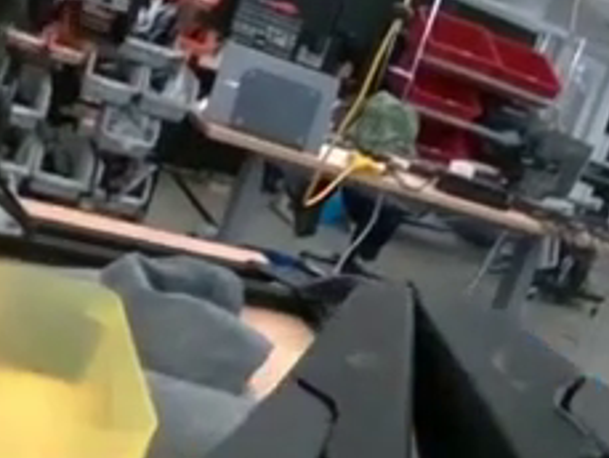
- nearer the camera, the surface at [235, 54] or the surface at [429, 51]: The surface at [235, 54]
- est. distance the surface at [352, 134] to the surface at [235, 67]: 0.61 m
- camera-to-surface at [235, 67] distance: 2.19 m
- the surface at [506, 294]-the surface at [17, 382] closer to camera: The surface at [17, 382]
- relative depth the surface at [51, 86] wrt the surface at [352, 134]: -0.53 m
